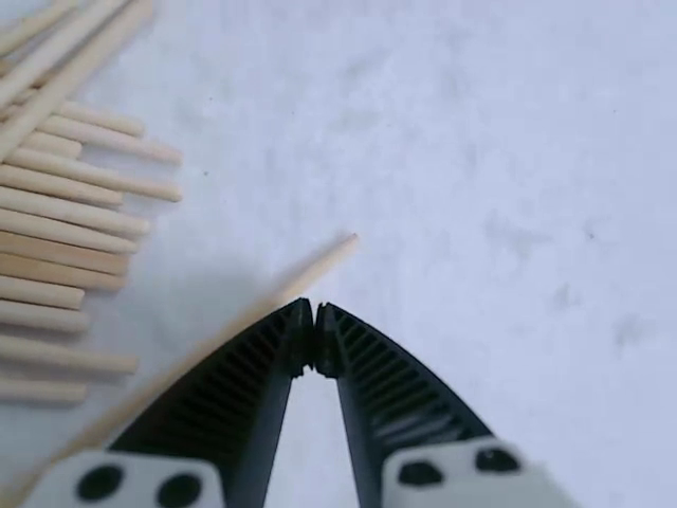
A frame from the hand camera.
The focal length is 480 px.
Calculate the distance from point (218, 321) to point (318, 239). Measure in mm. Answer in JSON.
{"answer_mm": 38}
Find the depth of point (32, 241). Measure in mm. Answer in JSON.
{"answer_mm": 121}
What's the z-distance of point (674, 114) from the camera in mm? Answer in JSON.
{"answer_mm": 195}
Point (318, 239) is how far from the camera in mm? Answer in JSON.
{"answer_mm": 148}
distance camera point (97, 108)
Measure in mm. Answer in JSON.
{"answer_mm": 134}
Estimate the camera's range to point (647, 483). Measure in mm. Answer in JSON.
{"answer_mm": 169}
